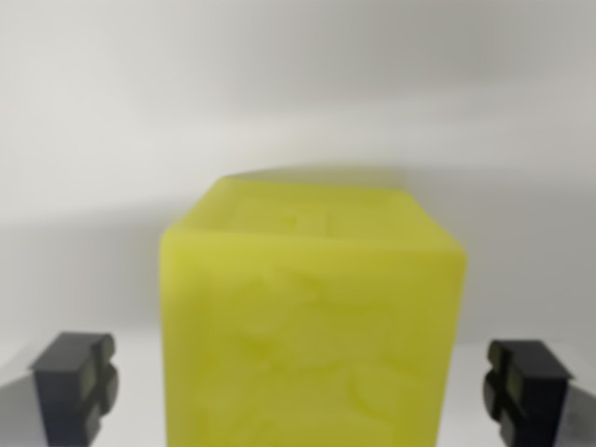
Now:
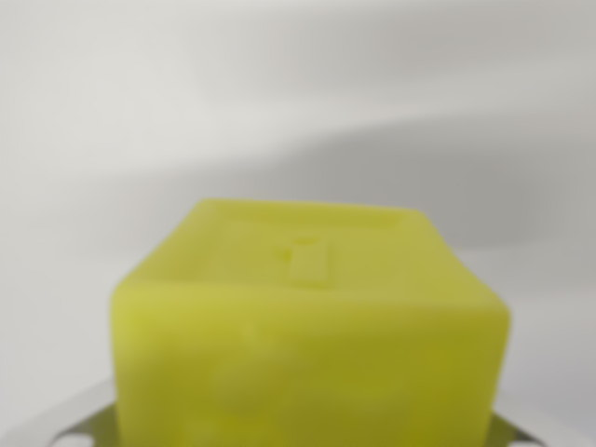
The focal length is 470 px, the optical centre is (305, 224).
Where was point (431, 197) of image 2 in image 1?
[498, 260]
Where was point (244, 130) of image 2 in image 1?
[204, 158]
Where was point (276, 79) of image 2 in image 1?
[254, 77]
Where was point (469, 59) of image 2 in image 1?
[568, 44]
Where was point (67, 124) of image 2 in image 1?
out of view
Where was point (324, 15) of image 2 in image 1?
out of view
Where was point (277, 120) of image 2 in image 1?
[256, 142]
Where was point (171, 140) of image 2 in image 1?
[89, 173]
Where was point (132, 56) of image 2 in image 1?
[20, 40]
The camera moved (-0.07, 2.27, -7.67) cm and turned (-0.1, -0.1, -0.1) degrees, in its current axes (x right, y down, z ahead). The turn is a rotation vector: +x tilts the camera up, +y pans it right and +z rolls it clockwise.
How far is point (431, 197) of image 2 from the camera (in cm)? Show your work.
Match in image 1: (498, 260)
Lens distortion: small
Corrected for the turn = (498, 260) rotated by (0.1, 0.1, 0.1) degrees = (499, 260)
Parallax in x = 499 - 431 = 68 px
Pixels from centre = 499 - 305 = 194 px
Depth = (focal length * move right - pixels from centre * move ahead) / parallax = (470 * (-0.07) - 194 * (-7.67)) / 68 = (-32.9 - (-1487.98)) / 68 = 1455.08 / 68 = 21.4 cm
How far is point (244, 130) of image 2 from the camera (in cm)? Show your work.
Match in image 1: (204, 158)
Lens distortion: small
Corrected for the turn = (204, 158) rotated by (0.1, 0.1, 0.1) degrees = (205, 157)
Parallax in x = 205 - 244 = -39 px
Pixels from centre = 205 - 305 = -100 px
Depth = (focal length * move right - pixels from centre * move ahead) / parallax = (470 * (-0.07) - (-100) * (-7.67)) / (-39) = (-32.9 - 767) / (-39) = -799.9 / (-39) = 20.5 cm
